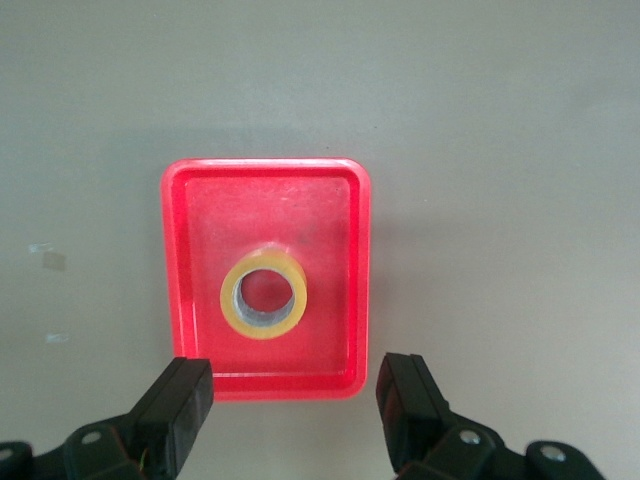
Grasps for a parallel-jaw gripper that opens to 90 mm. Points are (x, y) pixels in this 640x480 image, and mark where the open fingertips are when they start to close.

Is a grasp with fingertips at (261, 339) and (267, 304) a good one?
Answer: Yes

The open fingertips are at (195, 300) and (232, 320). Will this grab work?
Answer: No

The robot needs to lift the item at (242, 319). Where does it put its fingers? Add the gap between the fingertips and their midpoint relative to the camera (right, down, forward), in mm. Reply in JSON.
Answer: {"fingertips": [[283, 296], [311, 306]], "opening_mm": 41, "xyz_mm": [-34, 82, 531]}

